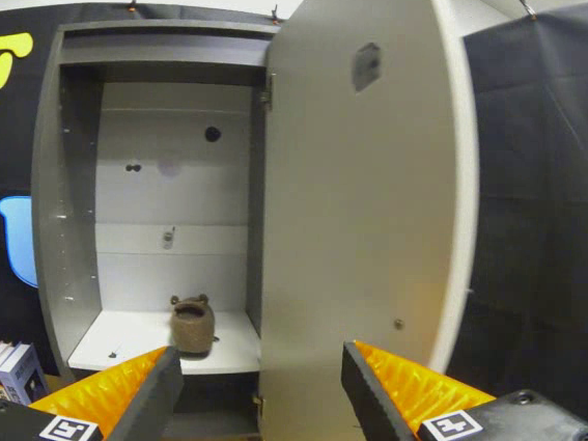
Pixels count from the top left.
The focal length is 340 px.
How far does the white shelf @ (132, 342) lie from the point of view of this shot? The camera is 540 millimetres from the white shelf @ (132, 342).
What is the distance between the camera and the cabinet @ (158, 202)? Looks like 706 millimetres.
Which is closer to where the photo was taken from, the spot at pixel (445, 394) or the spot at pixel (92, 145)? The spot at pixel (445, 394) is closer to the camera.
From the camera, how far is the spot at pixel (164, 22)? The spot at pixel (164, 22) sits about 387 millimetres away.
How far is it from the cabinet @ (158, 202) over to the spot at pixel (164, 22)? It comes to 444 millimetres.
Find the real distance, not the image one, between the white shelf @ (132, 342) and the spot at pixel (445, 394). I'd say 597 millimetres.
Is it the case that the spot at pixel (365, 371) lies farther from the camera than the spot at pixel (164, 247)? No.
whether the spot at pixel (506, 15) is farther from the viewer than the spot at pixel (112, 248) Yes.
